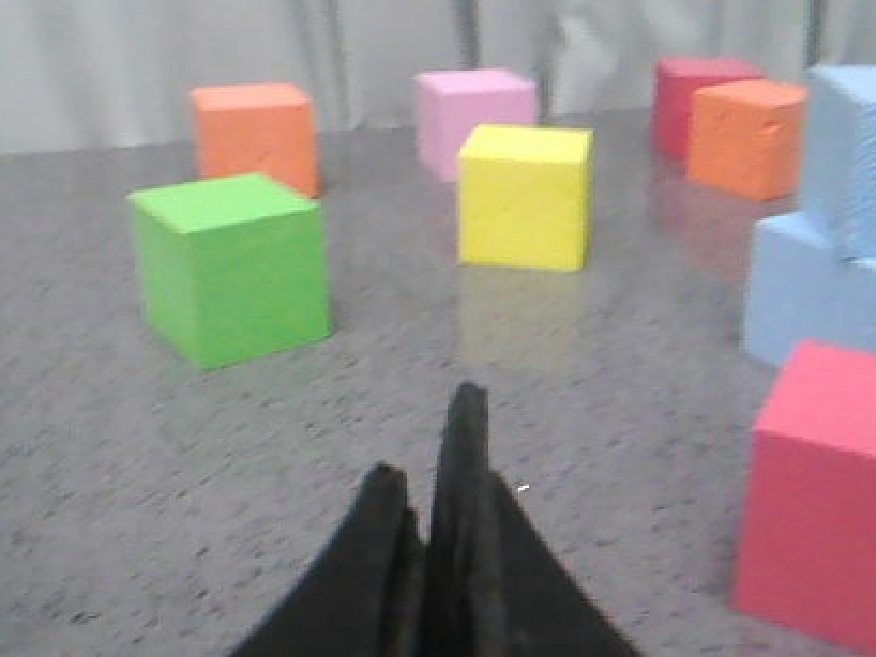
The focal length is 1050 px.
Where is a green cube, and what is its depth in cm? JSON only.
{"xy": [232, 247], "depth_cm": 41.6}
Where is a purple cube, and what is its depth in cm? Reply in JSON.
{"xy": [455, 101], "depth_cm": 65.4}
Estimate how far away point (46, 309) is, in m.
0.48
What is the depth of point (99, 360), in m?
0.44
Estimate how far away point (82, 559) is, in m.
0.31
